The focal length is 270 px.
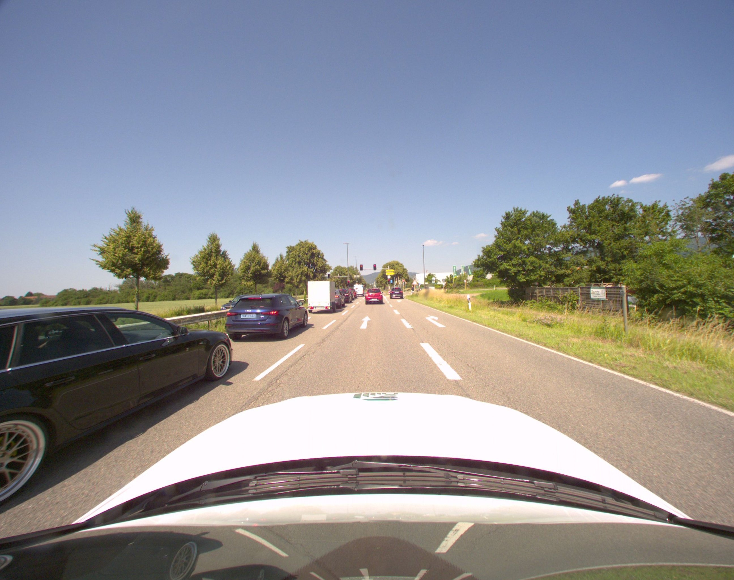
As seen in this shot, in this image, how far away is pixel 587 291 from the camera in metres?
18.7

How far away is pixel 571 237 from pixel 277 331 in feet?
99.5

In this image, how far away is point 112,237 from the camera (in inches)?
888

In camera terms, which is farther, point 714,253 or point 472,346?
point 714,253

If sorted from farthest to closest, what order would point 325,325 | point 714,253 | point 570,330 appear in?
point 714,253 → point 325,325 → point 570,330

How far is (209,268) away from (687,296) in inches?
1650

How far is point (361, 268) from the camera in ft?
210

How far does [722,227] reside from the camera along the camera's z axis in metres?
23.8

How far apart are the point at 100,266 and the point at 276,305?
83.0 feet

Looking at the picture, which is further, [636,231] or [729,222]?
[729,222]

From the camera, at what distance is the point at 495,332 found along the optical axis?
9009mm

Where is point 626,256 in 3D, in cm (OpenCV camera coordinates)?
(2481, -305, 2682)

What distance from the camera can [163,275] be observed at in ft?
81.3

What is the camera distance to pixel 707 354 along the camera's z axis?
5426 millimetres

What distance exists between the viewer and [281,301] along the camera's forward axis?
881 cm

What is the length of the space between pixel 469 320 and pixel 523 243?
52.2 feet

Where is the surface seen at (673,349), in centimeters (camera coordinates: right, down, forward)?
(668, 135, 609)

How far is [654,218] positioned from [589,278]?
27.8ft

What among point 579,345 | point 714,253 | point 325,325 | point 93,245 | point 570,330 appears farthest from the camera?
point 714,253

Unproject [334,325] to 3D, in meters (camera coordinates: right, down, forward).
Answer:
(-1.59, 1.55, 11.74)

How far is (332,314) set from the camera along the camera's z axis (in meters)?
16.9

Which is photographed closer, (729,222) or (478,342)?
(478,342)

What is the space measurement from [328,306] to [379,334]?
878 centimetres
